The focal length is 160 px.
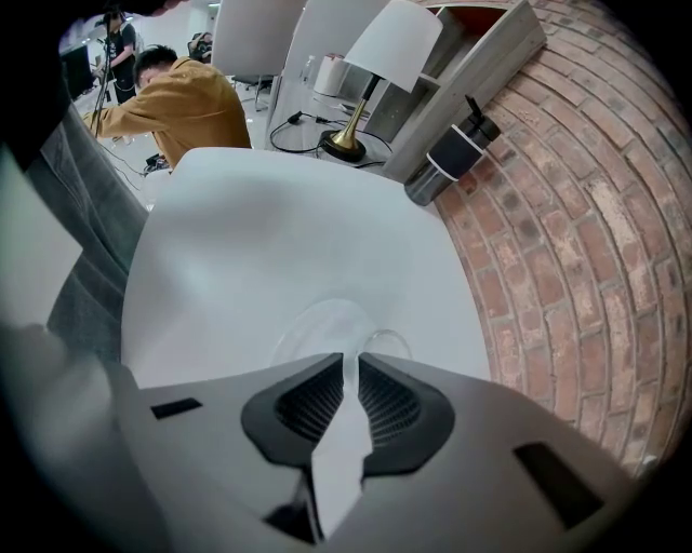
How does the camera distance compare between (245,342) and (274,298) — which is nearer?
(245,342)

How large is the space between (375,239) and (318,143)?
32.0cm

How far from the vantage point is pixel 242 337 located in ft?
0.464

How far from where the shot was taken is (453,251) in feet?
1.201

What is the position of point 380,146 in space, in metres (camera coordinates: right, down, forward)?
(0.110, -0.455, 0.491)

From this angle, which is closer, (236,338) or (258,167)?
(236,338)

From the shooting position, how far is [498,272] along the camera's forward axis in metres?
0.278

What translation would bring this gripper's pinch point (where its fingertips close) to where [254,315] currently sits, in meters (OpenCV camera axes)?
(-0.092, -0.009, 0.048)

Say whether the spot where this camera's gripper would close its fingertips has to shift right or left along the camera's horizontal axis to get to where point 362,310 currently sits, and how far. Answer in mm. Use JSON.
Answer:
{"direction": "right", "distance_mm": 23}

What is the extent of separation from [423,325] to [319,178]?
0.310m

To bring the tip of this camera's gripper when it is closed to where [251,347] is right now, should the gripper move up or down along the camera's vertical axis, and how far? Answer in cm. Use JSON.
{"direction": "down", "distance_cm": 2.1}

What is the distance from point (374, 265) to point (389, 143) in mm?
625

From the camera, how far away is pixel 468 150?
22.7cm

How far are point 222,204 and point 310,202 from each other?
130 mm

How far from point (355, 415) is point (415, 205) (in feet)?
1.394

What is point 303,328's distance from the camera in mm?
165

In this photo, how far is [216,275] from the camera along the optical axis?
0.151 metres

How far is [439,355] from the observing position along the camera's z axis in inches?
9.13

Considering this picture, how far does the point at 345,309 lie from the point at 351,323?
0.061ft

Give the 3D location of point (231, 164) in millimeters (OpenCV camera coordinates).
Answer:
(-197, -184, 210)

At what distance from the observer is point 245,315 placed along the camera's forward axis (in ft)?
0.494

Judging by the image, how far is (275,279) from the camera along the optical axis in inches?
6.99

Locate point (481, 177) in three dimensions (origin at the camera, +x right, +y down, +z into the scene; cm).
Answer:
(31.6, -23.0, 29.3)

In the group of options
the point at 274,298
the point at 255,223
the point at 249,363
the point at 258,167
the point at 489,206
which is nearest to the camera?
the point at 249,363

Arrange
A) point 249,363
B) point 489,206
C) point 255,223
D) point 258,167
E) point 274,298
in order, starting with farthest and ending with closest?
point 489,206 → point 258,167 → point 255,223 → point 274,298 → point 249,363

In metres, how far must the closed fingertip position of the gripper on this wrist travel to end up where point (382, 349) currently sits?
0.113

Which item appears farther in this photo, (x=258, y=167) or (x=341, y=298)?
(x=258, y=167)
